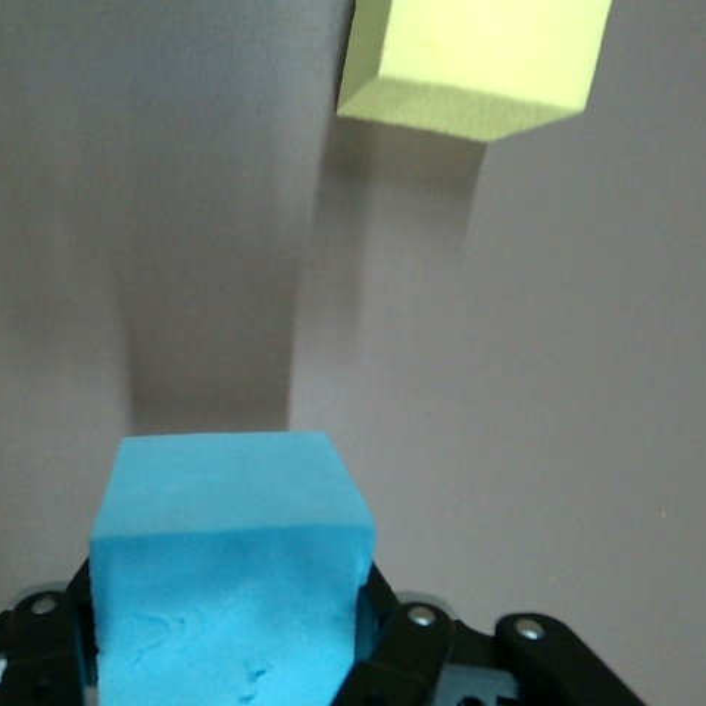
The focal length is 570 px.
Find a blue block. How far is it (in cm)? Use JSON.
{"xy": [231, 540], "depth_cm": 11.7}
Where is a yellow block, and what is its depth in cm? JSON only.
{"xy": [474, 69], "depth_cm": 15.3}
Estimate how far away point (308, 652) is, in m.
0.12
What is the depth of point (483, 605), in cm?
26.3
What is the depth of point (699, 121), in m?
0.22
